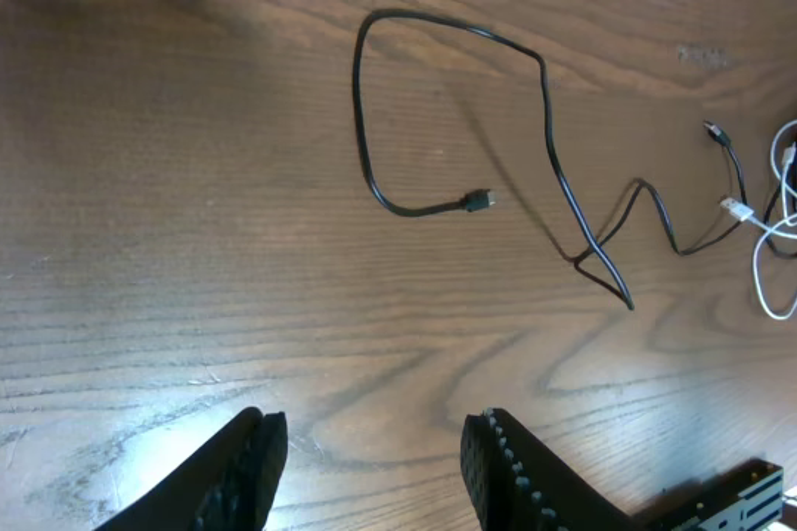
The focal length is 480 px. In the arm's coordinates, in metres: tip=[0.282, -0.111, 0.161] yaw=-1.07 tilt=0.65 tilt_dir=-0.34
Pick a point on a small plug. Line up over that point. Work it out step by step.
Small plug: pixel (478, 199)
Spot straight below the gripper: (207, 319)
Error right in the image ≈ 0.171 m
Error up in the image ≈ 0.071 m
Image right, in the arm's axes = (cos(yaw), sin(yaw)) = (cos(-1.07), sin(-1.07)) = (0.480, -0.877)
Image up, in the arm's axes = (-sin(yaw), cos(yaw)) = (0.877, 0.480)
Move = error right × image right + error up × image up = 0.171 × (0.480, -0.877) + 0.071 × (0.877, 0.480) = (0.144, -0.116) m
Target = tip + move = (0.282, -0.111) + (0.144, -0.116) = (0.426, -0.227) m
Distance to move = √(0.144² + (-0.116)²) = 0.185 m
Lined up to begin with (within 0.02 m)? 0.185 ≥ 0.02, so no
